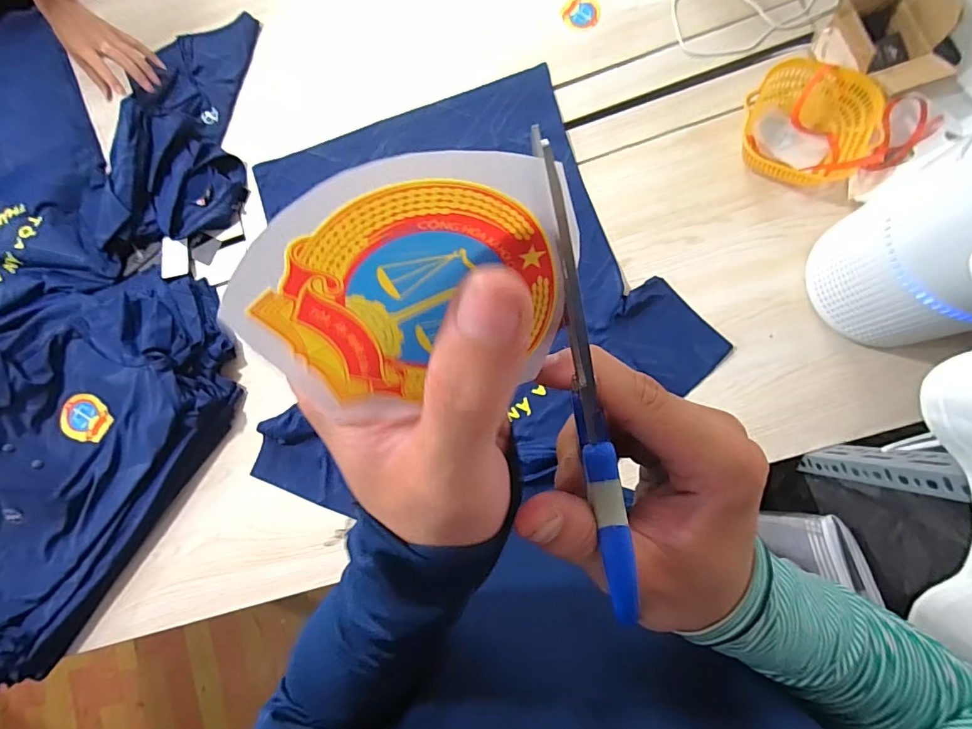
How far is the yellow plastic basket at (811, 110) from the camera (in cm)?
68.8
